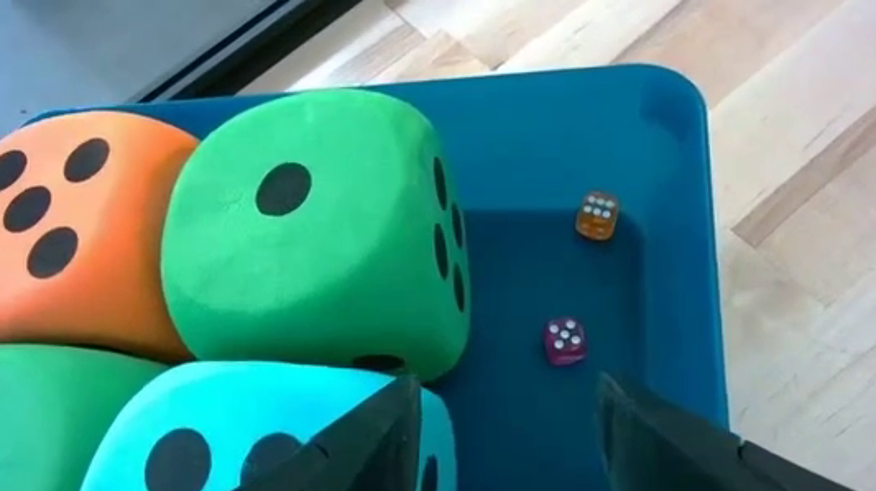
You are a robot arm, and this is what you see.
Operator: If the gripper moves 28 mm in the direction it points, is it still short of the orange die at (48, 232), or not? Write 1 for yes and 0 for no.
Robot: 1
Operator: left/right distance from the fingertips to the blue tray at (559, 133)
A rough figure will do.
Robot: Measured left/right from the fingertips, the blue tray at (559, 133) sits 23 mm right.
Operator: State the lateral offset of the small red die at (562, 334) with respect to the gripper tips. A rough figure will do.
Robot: Taken left-right from the claw, the small red die at (562, 334) is located 26 mm right.
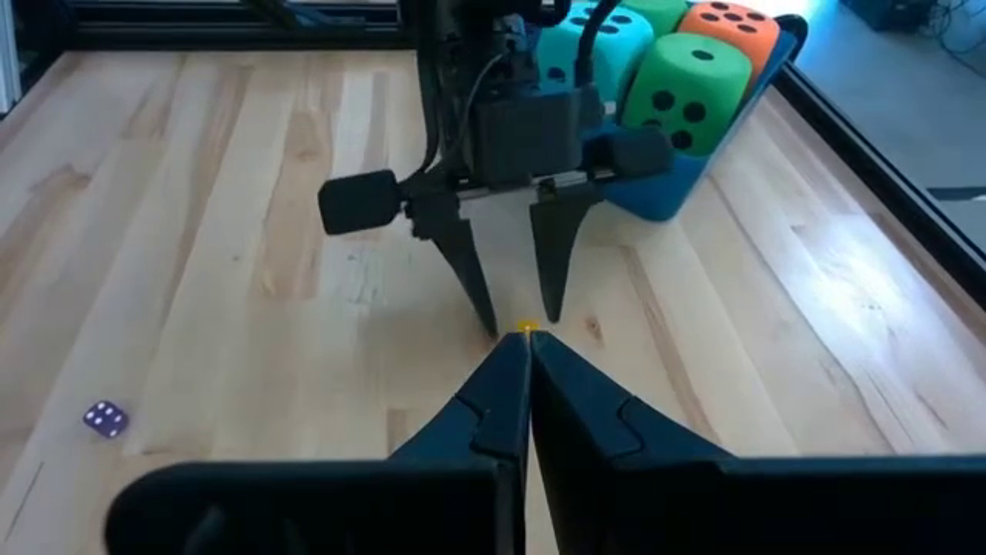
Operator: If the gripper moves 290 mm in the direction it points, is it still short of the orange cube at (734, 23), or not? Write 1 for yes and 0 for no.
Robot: 1
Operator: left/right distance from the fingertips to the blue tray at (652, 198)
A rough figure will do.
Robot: Measured left/right from the fingertips, the blue tray at (652, 198) sits 107 mm right.
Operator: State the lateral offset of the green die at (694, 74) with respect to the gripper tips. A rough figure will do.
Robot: Taken left-right from the claw, the green die at (694, 74) is located 139 mm right.
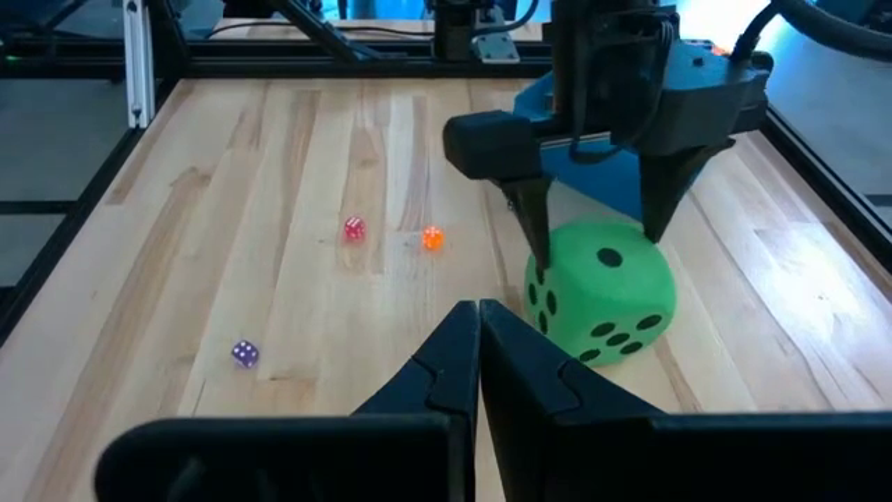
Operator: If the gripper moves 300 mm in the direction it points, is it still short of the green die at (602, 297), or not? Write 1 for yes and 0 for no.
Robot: 0
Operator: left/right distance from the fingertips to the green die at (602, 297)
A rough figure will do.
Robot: Measured left/right from the fingertips, the green die at (602, 297) sits 86 mm right.
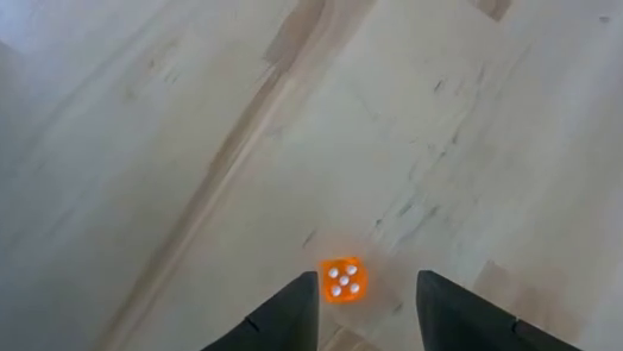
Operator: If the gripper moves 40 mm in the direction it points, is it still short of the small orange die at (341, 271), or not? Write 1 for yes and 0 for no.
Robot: 0
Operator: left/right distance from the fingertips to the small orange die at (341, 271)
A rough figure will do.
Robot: Measured left/right from the fingertips, the small orange die at (341, 271) sits 8 mm left.
